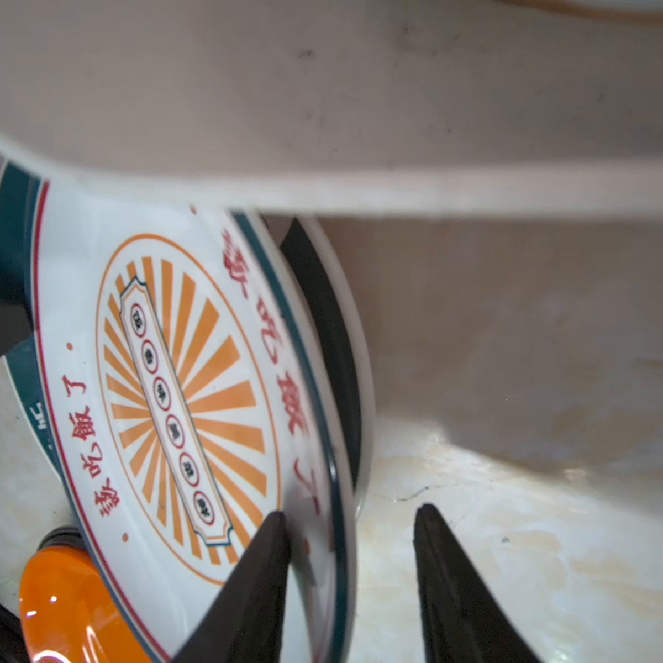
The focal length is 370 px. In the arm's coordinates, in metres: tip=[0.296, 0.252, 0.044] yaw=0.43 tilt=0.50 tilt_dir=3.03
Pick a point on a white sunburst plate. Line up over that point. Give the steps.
White sunburst plate: pixel (184, 410)
Where the gripper would land: (349, 528)
Gap right in the picture ≈ -0.074 m
Gap up in the picture ≈ 0.010 m
Picture right, in the arm's axes = (cos(yaw), sin(yaw)) = (cos(0.43), sin(0.43)) = (0.909, 0.417)
Picture up, in the arm's axes = (-sin(yaw), cos(yaw)) = (-0.417, 0.909)
Move = gap right × picture right + gap up × picture up = -0.074 × (0.909, 0.417) + 0.010 × (-0.417, 0.909) = (-0.071, -0.022) m
Goal = tip + move = (0.296, 0.252) + (-0.071, -0.022) = (0.225, 0.230) m
Distance to move = √((-0.071)² + (-0.022)²) = 0.074 m
Lined up to begin with (within 0.02 m)? 0.074 ≥ 0.02, so no
